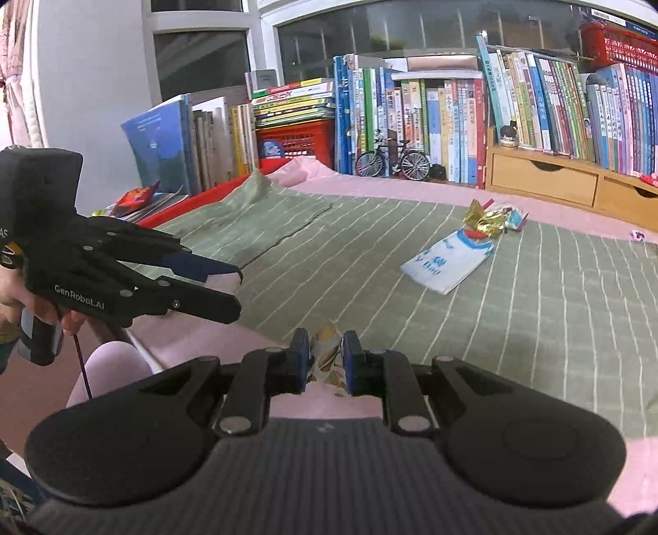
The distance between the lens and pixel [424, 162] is 62.9 cm.
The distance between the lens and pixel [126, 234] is 20.4 cm.
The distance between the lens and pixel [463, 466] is 3.9 cm.
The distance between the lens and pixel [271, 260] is 38.0 cm.
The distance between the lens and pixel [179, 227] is 45.8 cm.
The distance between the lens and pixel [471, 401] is 5.9 cm.
